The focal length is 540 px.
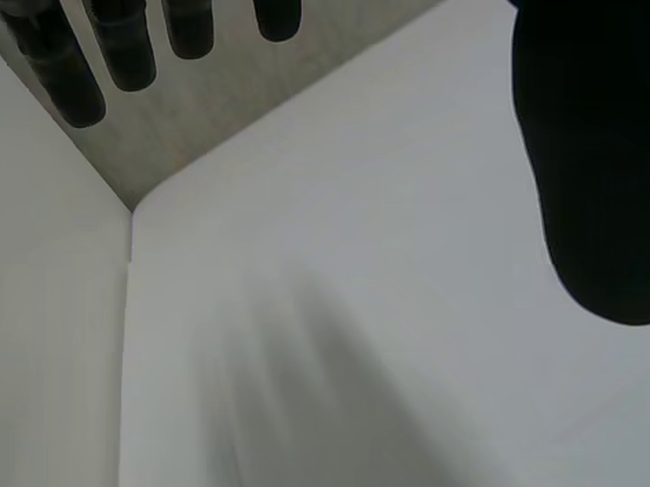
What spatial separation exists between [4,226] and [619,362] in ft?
1.331

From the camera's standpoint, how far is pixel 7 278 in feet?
1.189

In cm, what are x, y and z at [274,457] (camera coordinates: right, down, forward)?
(-2.8, 11.7, 29.2)

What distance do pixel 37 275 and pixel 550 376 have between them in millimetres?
356

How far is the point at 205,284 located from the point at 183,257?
0.216ft

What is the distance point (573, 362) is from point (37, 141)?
0.515 meters

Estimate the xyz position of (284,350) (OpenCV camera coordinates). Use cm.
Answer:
(-2.6, 6.9, 34.7)

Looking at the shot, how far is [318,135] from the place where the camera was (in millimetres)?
556

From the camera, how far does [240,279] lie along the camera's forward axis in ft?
1.404

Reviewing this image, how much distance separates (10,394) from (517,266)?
1.004 feet

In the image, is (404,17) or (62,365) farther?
(404,17)

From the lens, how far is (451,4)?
2.155ft

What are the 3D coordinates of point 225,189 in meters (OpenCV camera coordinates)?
(-0.107, -0.058, 0.571)

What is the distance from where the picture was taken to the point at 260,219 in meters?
0.485

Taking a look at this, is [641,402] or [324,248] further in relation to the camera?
[324,248]

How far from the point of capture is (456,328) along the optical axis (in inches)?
11.81

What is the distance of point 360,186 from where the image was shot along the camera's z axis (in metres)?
0.444

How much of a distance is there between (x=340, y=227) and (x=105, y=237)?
28.7 centimetres

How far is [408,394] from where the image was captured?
0.929ft

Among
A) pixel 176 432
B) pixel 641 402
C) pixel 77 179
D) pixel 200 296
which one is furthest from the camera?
pixel 77 179

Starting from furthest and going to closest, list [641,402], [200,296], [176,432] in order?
[200,296] > [176,432] > [641,402]

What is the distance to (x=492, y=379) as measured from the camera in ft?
0.882

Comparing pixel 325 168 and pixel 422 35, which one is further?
pixel 422 35
